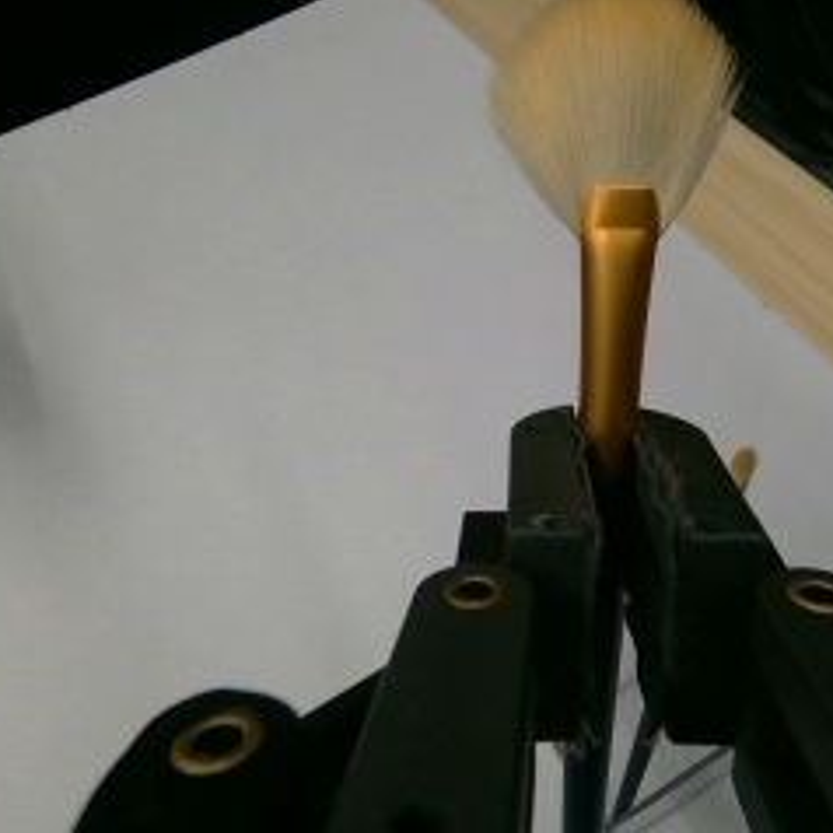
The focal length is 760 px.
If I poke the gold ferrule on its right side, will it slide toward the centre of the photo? Yes.
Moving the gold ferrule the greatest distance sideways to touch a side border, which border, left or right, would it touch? Left.
